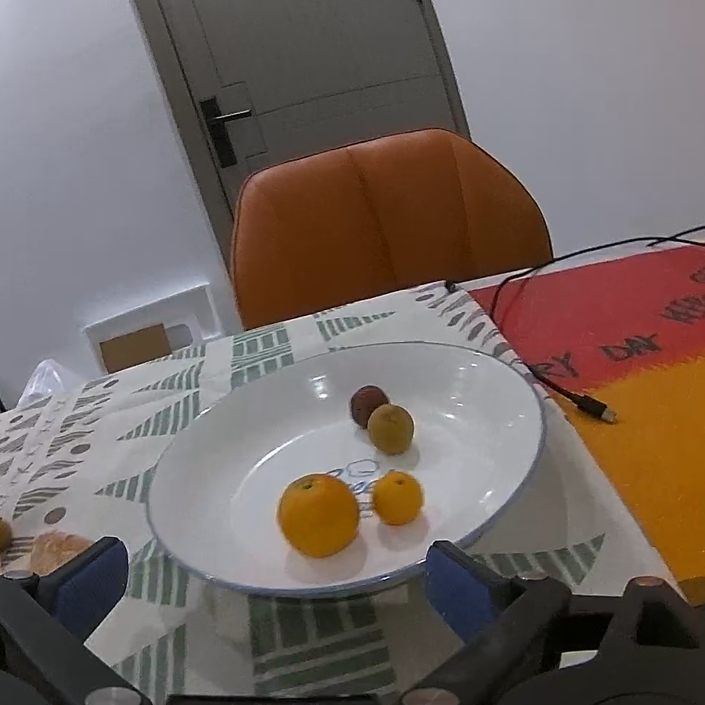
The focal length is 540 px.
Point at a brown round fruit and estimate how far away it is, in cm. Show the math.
Location: (393, 426)
Edges: (390, 404), (390, 454)
Size in pixels = 454 - 404 = 50 px
Real size ≈ 2.7 cm
Depth = focal length × real size / size in pixels = 540 × 2.7 / 50 = 29.2 cm
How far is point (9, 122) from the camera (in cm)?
146.3
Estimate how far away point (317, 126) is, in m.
1.509
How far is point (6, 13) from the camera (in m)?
1.271
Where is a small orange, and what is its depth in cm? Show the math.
Location: (316, 508)
Edges: (300, 477), (337, 552)
Size in pixels = √((337 - 300)² + (552 - 477)²) = 84 px
Real size ≈ 3.8 cm
Depth = focal length × real size / size in pixels = 540 × 3.8 / 84 = 24.4 cm
